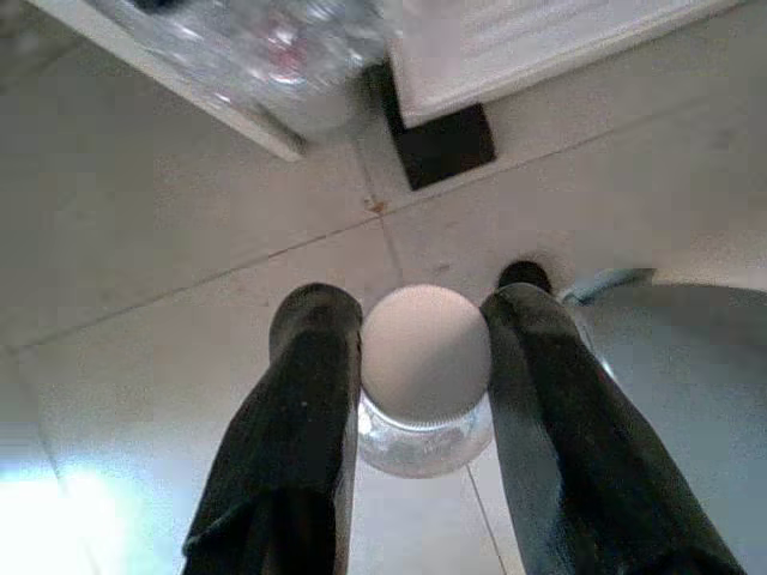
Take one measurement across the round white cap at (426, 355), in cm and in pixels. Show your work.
Actual size ≈ 2.6 cm
Endpoints: (426, 285), (426, 423)
Size in the image = 423 - 285 = 138 px
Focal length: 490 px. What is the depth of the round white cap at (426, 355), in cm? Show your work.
Distance from the camera = focal length · actual size / size in the image = 490 · 2.6 / 138 = 9.2 cm
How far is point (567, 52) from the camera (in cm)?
50.8
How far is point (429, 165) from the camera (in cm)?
60.5
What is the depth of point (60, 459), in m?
0.737
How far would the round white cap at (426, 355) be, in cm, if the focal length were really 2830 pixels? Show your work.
Distance from the camera = focal length · actual size / size in the image = 2830 · 2.6 / 138 = 53.3 cm
